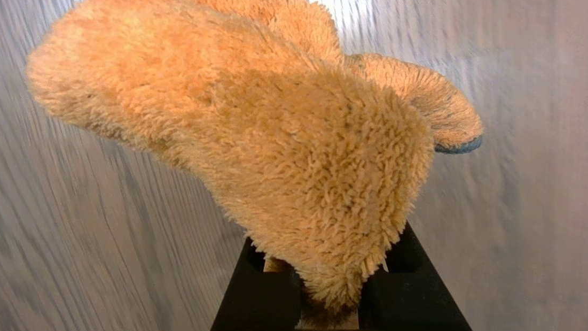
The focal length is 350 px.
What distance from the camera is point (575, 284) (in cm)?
39.3

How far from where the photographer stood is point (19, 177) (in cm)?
37.2

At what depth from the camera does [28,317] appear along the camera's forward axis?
1.345 feet

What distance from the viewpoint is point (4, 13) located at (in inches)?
13.17

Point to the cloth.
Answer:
[282,144]

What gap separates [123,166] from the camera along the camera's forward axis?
1.207 feet

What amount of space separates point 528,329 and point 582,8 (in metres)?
0.35

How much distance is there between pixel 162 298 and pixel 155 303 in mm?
11

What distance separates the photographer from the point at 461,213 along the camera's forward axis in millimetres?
370

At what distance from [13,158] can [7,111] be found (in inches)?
1.96

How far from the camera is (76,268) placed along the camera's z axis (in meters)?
0.39

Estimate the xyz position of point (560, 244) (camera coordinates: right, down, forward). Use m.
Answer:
(0.303, 0.089, 0.382)

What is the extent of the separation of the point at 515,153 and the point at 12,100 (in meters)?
0.53

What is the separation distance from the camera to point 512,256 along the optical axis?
1.256ft

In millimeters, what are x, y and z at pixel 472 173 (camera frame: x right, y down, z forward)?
(189, 9, 361)
